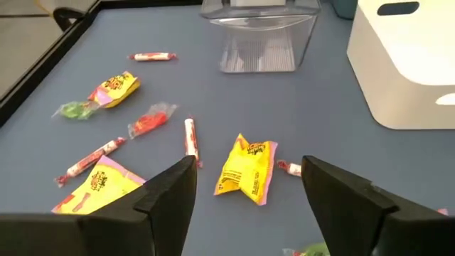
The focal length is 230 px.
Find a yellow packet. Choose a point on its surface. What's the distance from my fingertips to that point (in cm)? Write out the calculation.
Where the fingertips would meet: pixel (250, 170), depth ≈ 11.0 cm
Yellow packet: pixel (247, 169), depth ≈ 24.5 cm
Forward = object depth − fingertip depth = 24.5 − 11.0 = 13.5 cm
Right of the fingertips ≈ 0.9 cm
Down from the fingertips ≈ 2.3 cm
Straight-line distance = √(forward² + right² + down²) = √(13.5² + 0.9² + 2.3²) = 13.7 cm
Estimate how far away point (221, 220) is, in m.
0.238
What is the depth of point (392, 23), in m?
0.356
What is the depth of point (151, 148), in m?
0.302
